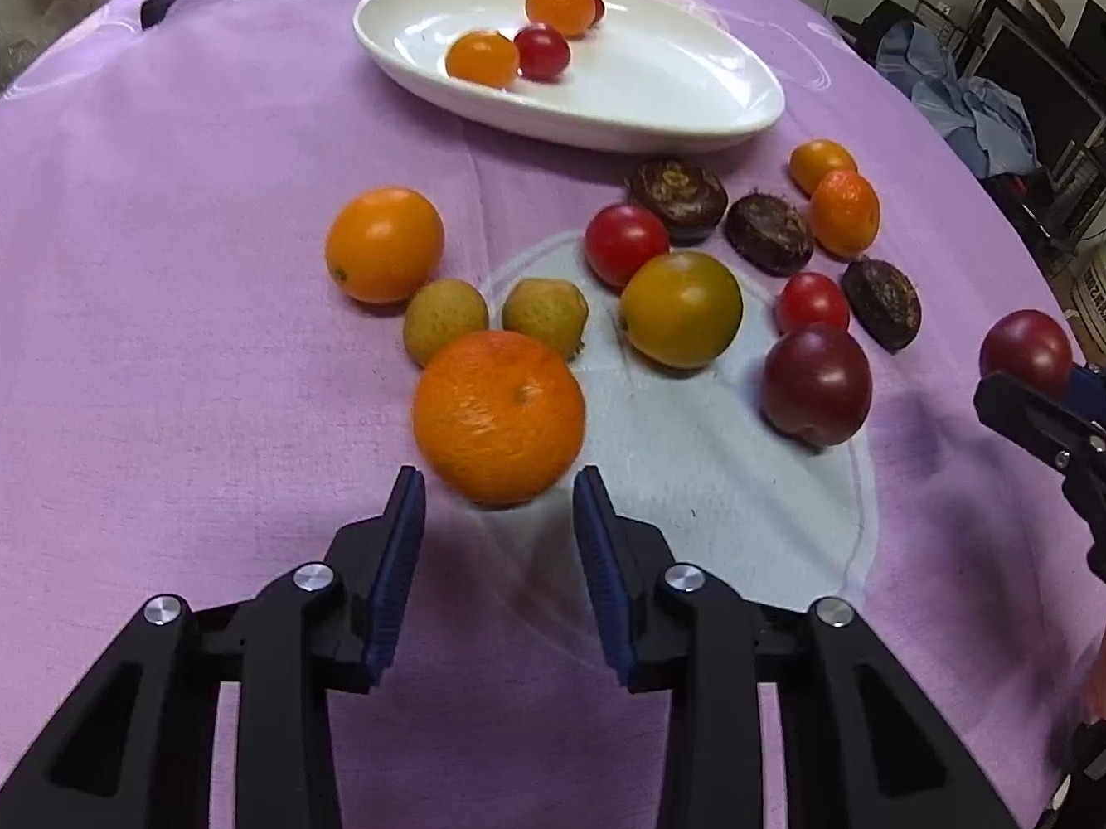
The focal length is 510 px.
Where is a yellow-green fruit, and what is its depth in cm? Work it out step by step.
Pixel: (548, 310)
Edge pixels: (511, 292), (583, 329)
Apparent span = sqrt((583 - 511)^2 + (329 - 292)^2) = 81 px
Real span: about 2.4 cm
Depth = focal length * real span / apparent span = 510 * 2.4 / 81 = 15.1 cm
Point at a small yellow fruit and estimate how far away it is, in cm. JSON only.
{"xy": [681, 307], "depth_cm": 14.5}
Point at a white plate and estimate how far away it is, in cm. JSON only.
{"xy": [654, 82], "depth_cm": 27.0}
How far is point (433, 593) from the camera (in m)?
0.122
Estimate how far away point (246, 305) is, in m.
0.162
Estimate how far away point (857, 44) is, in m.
0.835
